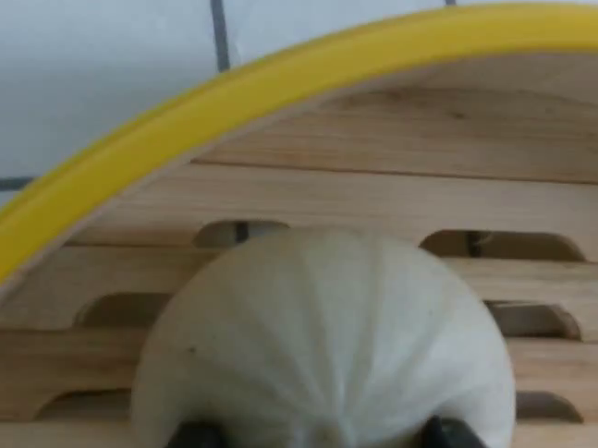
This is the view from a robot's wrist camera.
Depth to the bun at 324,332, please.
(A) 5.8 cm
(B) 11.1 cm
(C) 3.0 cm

B

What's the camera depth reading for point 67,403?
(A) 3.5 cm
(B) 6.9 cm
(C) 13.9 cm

C

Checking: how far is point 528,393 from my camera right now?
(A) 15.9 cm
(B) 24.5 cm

A

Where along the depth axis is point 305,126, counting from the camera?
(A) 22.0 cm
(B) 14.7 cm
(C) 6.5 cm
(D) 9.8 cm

B

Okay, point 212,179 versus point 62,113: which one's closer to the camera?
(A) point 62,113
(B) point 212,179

B

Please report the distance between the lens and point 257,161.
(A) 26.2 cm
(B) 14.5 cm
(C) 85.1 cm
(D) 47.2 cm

B

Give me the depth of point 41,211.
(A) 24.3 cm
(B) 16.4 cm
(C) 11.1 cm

C

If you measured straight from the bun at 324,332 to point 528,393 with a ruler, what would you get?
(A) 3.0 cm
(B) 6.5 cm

B

